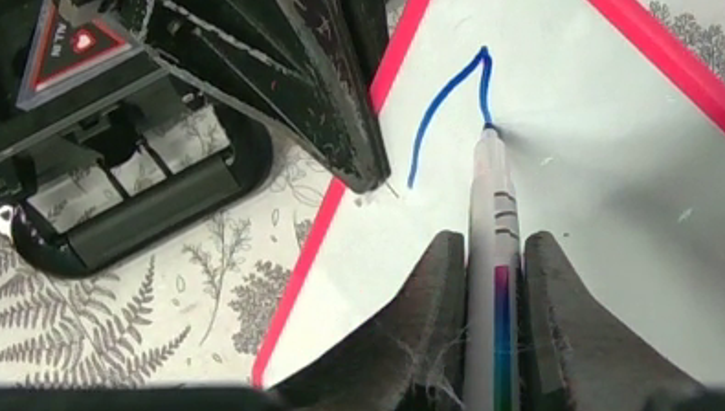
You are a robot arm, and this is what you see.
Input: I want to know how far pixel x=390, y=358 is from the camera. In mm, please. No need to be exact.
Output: 90 mm.
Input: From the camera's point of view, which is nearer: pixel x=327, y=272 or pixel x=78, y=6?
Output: Pixel x=78, y=6.
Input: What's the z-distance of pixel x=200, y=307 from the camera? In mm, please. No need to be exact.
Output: 428 mm.
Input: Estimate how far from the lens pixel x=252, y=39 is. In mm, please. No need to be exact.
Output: 235 mm.
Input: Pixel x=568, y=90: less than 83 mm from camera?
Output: No.
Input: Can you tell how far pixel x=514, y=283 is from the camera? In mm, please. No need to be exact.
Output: 129 mm.
